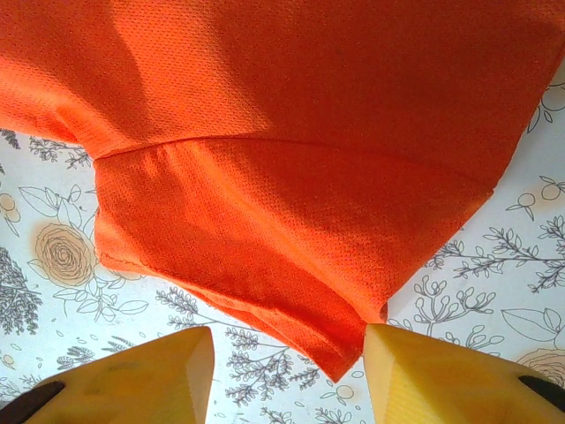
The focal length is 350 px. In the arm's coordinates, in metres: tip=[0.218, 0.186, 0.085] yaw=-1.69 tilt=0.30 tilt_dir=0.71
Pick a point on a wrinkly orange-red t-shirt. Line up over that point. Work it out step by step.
Wrinkly orange-red t-shirt: pixel (289, 150)
Where the gripper would land: (315, 269)
Gap right in the picture ≈ -0.012 m
Gap up in the picture ≈ 0.048 m
Picture right, in the arm's axes = (cos(yaw), sin(yaw)) = (cos(-1.69), sin(-1.69)) = (-0.119, -0.993)
Picture up, in the arm's axes = (-sin(yaw), cos(yaw)) = (0.993, -0.119)
Move = gap right × picture right + gap up × picture up = -0.012 × (-0.119, -0.993) + 0.048 × (0.993, -0.119) = (0.049, 0.006) m
Goal = tip + move = (0.218, 0.186) + (0.049, 0.006) = (0.267, 0.192) m
Distance to move = √(0.049² + 0.006²) = 0.049 m
Lined up to begin with (within 0.02 m)? 0.049 ≥ 0.02, so no
